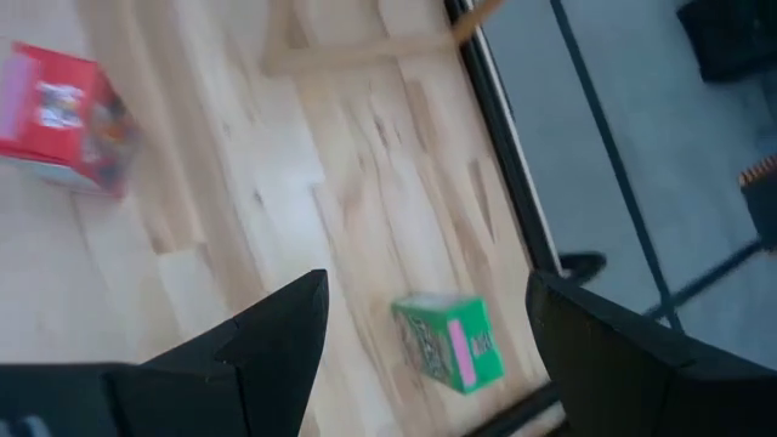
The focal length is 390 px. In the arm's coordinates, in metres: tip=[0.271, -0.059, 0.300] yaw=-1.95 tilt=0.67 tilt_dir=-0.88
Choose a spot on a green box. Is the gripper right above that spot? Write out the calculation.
Green box: pixel (449, 344)
Where the gripper would land: (294, 300)
Offset right in the image: about 0.116 m
Offset up in the image: about -0.037 m
Image right, in the arm's axes = (cos(yaw), sin(yaw)) = (cos(-1.95), sin(-1.95)) = (-0.370, -0.929)
Image up, in the arm's axes = (-sin(yaw), cos(yaw)) = (0.929, -0.370)
Move = offset right * image right + offset up * image up = 0.116 * (-0.370, -0.929) + (-0.037) * (0.929, -0.370) = (-0.077, -0.094) m
New position = tip + move = (0.271, -0.059) + (-0.077, -0.094) = (0.194, -0.153) m
Length of the move = sqrt((-0.077)^2 + (-0.094)^2) = 0.122 m
Lined up (within 0.02 m)? 0.122 >= 0.02, so no
